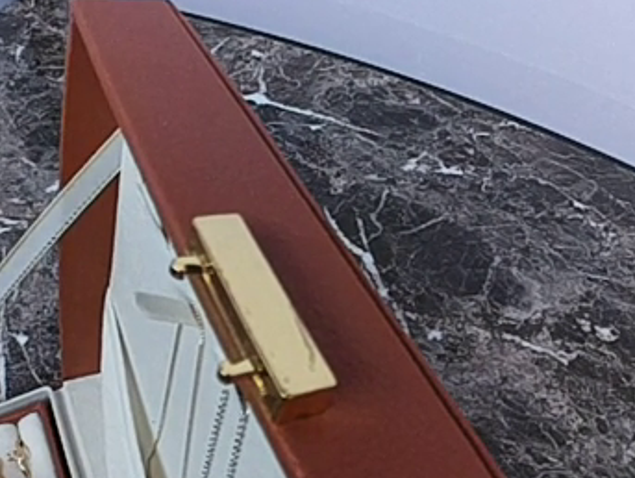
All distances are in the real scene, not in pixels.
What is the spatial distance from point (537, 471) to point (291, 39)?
447 mm

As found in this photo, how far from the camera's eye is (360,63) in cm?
57.2

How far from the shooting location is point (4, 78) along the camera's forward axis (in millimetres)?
518

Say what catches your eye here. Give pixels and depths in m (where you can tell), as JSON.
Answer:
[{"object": "brass clasp", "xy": [252, 308], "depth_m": 0.090}, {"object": "cream strap", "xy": [2, 289]}]

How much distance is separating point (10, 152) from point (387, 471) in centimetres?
45.2

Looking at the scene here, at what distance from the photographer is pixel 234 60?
0.53 meters

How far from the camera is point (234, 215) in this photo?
0.339 ft

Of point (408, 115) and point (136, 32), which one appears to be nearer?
point (136, 32)

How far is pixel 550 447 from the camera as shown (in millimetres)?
305

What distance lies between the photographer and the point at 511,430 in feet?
1.02

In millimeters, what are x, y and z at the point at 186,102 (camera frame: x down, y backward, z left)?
(-29, -133, 28)

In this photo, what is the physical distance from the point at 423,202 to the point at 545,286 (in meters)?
0.10

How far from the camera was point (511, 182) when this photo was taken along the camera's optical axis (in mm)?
440

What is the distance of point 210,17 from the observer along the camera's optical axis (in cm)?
61.2

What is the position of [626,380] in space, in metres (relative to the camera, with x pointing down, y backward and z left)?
(0.079, -0.334, -0.181)

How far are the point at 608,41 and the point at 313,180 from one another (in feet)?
0.82

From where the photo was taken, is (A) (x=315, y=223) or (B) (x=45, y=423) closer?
(A) (x=315, y=223)

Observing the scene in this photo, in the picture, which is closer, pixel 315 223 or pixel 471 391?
pixel 315 223
